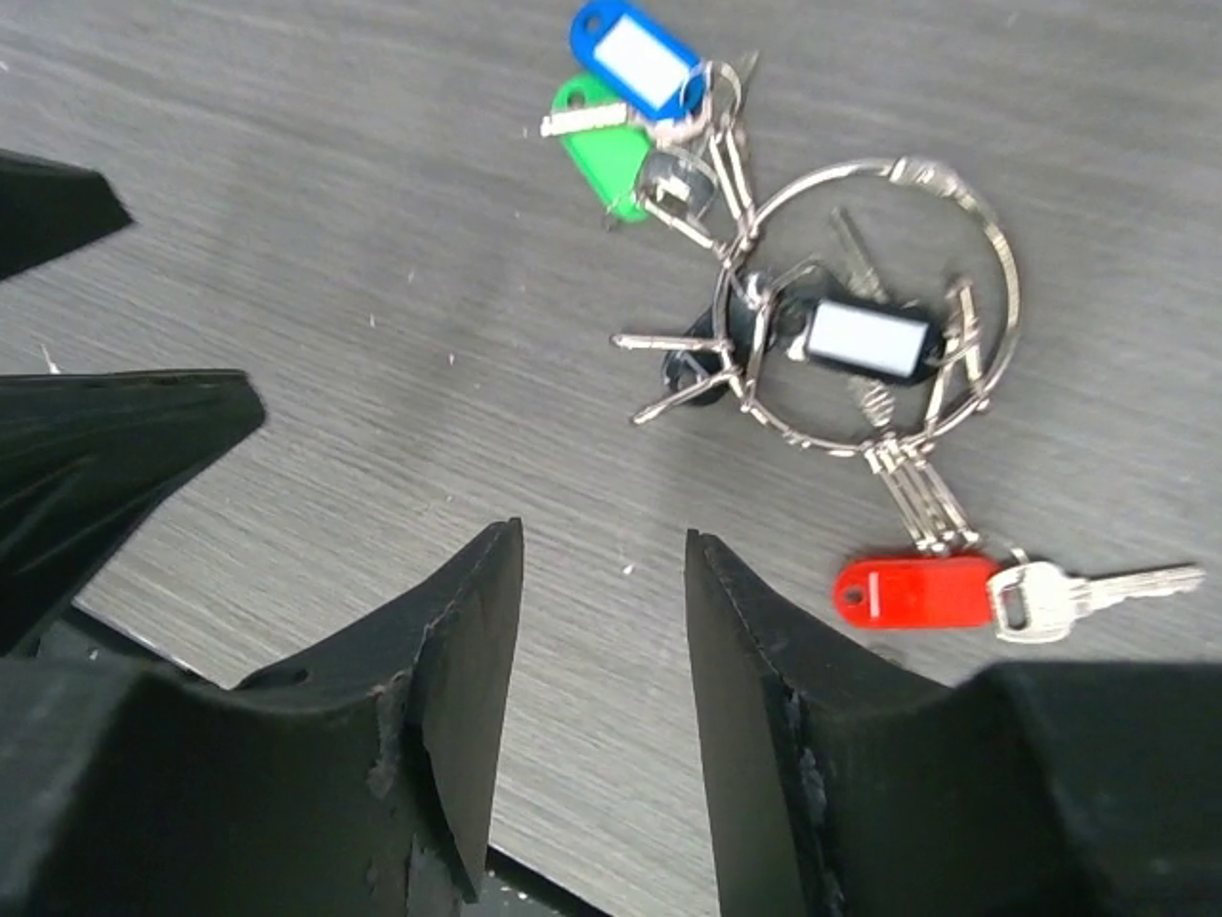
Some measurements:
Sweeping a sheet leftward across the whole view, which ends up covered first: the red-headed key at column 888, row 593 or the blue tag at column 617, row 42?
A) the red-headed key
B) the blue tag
A) the red-headed key
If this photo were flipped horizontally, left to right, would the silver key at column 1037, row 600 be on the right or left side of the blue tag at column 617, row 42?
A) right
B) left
B) left
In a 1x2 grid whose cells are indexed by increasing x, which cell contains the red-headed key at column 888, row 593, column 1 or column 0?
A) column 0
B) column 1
B) column 1
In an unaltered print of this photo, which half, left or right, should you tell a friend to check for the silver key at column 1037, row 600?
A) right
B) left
A) right
